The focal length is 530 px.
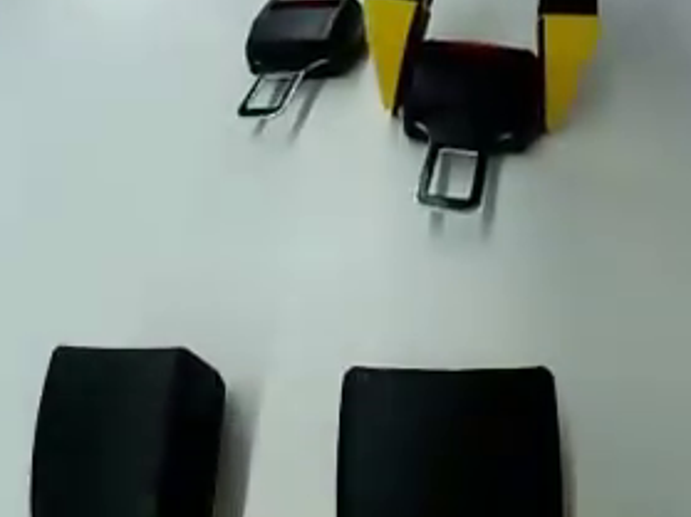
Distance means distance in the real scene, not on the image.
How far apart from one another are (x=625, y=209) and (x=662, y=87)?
91mm

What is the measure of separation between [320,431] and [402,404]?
0.122 feet

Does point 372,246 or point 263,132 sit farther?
point 263,132

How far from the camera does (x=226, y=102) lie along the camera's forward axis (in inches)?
9.45

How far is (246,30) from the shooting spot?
0.926 ft

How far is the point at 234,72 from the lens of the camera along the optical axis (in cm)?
25.5

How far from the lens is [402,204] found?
0.607 feet

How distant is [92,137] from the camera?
0.808 feet

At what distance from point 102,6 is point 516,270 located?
39.4 centimetres

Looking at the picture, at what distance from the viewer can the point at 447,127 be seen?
0.185 meters

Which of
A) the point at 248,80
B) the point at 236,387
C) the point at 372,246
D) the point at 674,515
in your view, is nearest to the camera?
the point at 674,515

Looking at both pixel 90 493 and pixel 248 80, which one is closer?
pixel 90 493

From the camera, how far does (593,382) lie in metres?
0.135

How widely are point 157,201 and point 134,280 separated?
0.039 meters

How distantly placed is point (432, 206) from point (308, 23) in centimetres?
11.6

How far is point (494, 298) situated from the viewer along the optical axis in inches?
6.18

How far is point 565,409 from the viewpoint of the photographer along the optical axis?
13.2cm

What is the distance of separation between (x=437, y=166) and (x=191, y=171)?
0.102 metres

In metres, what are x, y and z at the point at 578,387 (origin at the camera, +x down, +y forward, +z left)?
(0.037, 0.135, -0.066)

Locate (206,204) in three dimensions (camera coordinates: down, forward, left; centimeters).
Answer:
(-2.2, 20.1, 5.5)

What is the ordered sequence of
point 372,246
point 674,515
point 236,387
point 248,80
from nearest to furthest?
point 674,515 → point 236,387 → point 372,246 → point 248,80

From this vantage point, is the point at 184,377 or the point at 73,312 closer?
the point at 184,377

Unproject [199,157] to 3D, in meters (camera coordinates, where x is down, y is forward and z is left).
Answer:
(-0.044, 0.219, 0.064)
